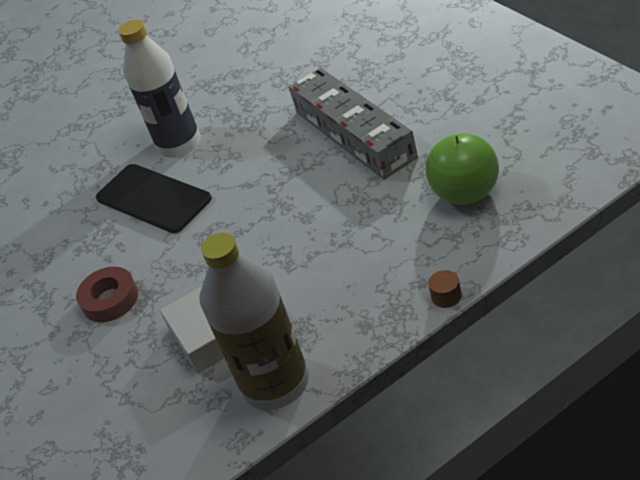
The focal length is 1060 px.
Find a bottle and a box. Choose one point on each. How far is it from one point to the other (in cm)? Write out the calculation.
Bottle: at (251, 326), depth ~ 91.5 cm
Box: at (354, 123), depth ~ 120.3 cm
Offset in the image plane ~ 23.0 cm
Depth offset = 120.3 - 91.5 = 28.8 cm
Distance = sqrt(offset in the image plane**2 + depth offset**2) = sqrt(23.0**2 + 28.8**2) = 36.9 cm
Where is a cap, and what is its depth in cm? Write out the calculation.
Location: (445, 288)
Edges: (441, 271), (449, 307)
Size in the image = sqrt((449 - 441)**2 + (307 - 271)**2) = 37 px
True size ~ 3.6 cm
Depth = focal length * true size / size in the image = 1060 * 3.6 / 37 = 103.1 cm
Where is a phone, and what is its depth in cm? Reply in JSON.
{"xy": [154, 198], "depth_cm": 124.3}
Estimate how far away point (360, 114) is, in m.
1.212
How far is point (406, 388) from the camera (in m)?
2.139
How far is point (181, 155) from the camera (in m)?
1.302
